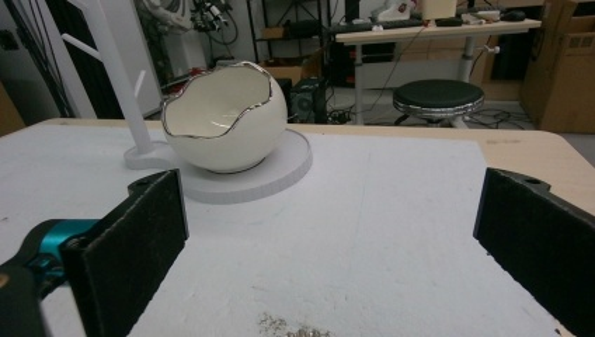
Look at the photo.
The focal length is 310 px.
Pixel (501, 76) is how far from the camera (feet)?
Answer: 6.9
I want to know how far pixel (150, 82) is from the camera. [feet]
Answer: 7.8
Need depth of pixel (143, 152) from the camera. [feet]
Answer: 1.3
